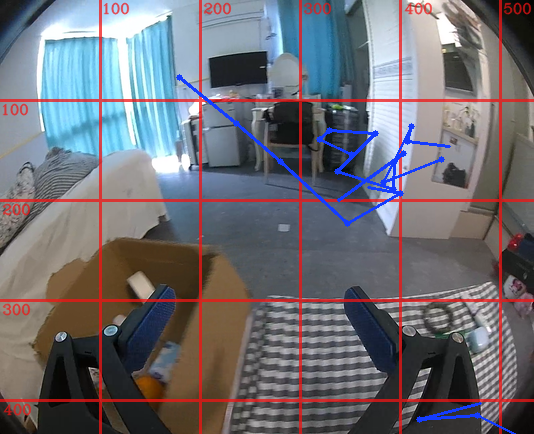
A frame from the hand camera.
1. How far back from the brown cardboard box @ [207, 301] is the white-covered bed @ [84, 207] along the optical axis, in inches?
20.1 inches
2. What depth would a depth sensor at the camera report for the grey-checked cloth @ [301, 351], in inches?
9.9 inches
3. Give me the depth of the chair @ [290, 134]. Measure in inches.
60.9 inches
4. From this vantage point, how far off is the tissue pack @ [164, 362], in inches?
9.1 inches
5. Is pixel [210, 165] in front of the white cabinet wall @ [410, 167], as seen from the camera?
No
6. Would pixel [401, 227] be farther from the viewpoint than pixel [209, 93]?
No
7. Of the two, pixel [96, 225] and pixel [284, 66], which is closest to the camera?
Pixel [96, 225]
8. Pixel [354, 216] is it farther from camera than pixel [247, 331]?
Yes
